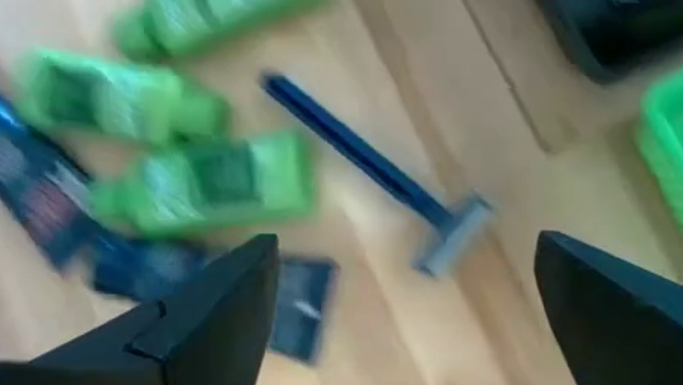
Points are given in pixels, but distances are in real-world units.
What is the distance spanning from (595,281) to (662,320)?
0.052ft

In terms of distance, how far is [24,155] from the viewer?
0.786 feet

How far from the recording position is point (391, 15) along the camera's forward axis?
220mm

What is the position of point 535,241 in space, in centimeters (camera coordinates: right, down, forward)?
(8.1, 2.1, 20.3)

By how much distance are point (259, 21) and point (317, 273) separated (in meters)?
0.12

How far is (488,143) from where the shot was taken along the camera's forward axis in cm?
20.9

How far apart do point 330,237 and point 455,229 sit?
0.06 meters

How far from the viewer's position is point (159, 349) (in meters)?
0.06

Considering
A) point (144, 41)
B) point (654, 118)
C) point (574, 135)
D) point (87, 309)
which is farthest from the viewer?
point (87, 309)

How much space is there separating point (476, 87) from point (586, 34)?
0.166 ft

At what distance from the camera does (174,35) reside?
0.716 feet

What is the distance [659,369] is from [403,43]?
17.7cm

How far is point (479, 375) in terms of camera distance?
207 millimetres

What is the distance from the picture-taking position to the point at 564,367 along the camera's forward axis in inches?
7.85

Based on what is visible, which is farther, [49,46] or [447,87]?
[49,46]

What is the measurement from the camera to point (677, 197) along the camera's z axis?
172mm

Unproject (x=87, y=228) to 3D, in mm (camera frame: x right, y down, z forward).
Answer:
(-120, 17, 241)

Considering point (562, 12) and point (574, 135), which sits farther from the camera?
point (574, 135)

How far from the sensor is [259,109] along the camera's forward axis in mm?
232

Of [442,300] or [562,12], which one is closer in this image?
[562,12]

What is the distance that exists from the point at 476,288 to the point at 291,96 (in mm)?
116

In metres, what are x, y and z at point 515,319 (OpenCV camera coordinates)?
(0.073, 0.053, 0.204)

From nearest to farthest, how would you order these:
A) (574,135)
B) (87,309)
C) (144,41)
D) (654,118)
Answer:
1. (654,118)
2. (574,135)
3. (144,41)
4. (87,309)
